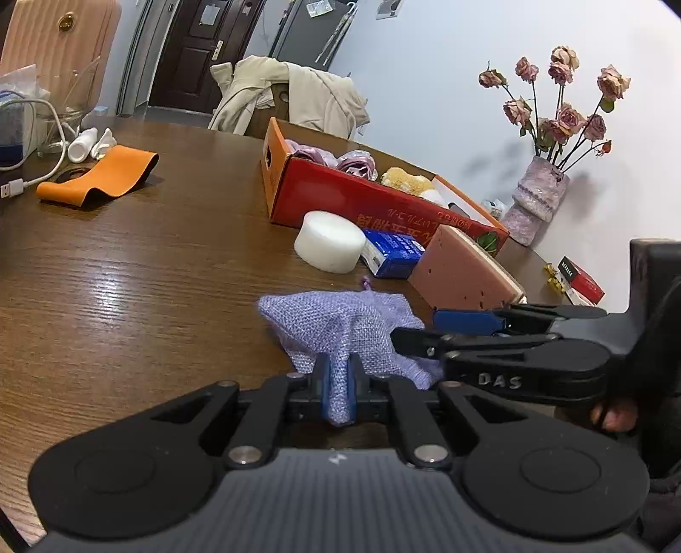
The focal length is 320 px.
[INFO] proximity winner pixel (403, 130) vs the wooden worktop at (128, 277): wooden worktop at (128, 277)
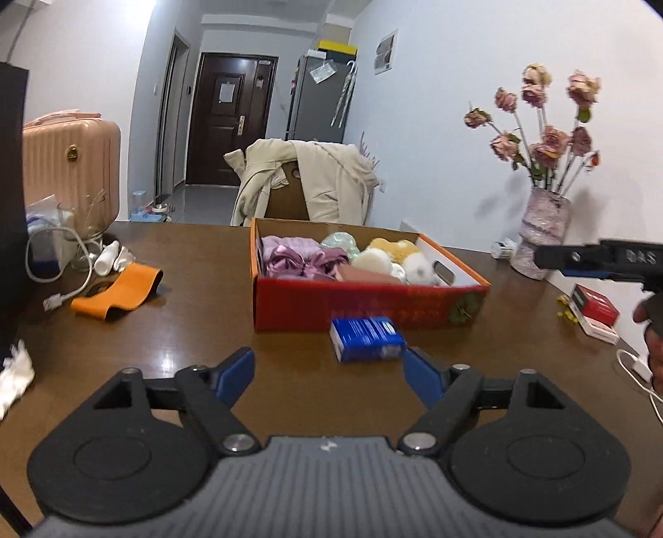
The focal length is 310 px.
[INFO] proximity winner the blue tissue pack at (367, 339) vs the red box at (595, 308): blue tissue pack
